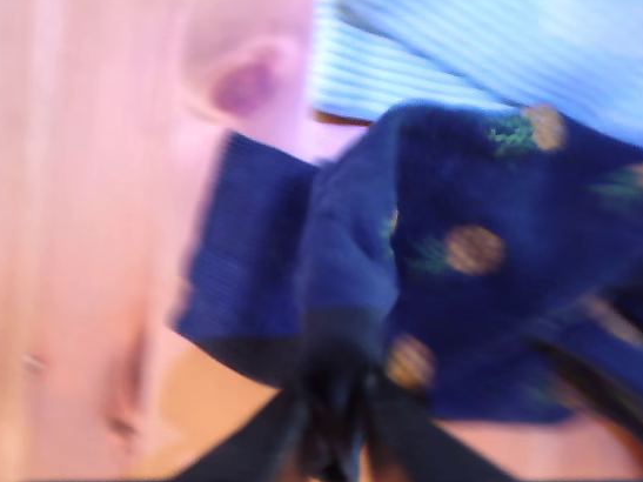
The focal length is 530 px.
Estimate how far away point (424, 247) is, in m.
0.171
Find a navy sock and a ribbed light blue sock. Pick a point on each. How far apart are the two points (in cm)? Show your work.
Navy sock: pixel (477, 259), depth: about 16.7 cm
Ribbed light blue sock: pixel (502, 34), depth: about 18.1 cm
Difference across the image: about 7.7 cm
Depth difference = 18.1 - 16.7 = 1.4 cm
Straight-line distance = sqrt(difference across the image^2 + depth difference^2) = sqrt(7.7^2 + 1.4^2) = 7.8 cm
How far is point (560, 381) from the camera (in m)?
0.165
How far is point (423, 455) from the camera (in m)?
0.086
